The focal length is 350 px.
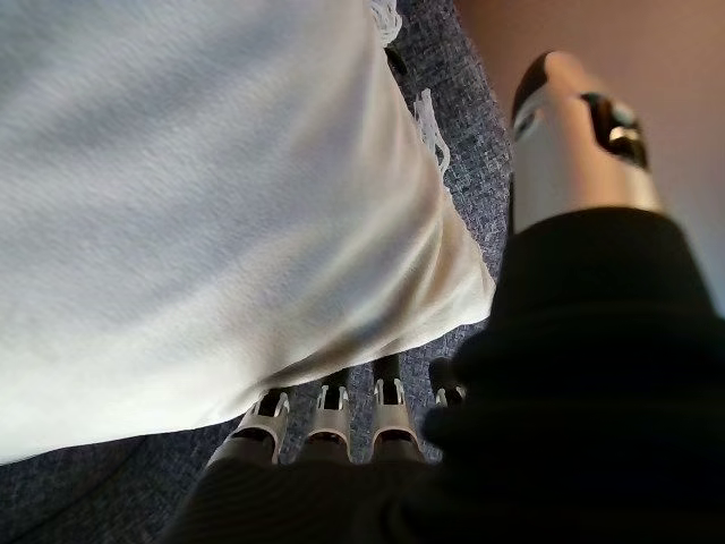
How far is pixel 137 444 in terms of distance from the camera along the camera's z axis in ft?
1.481
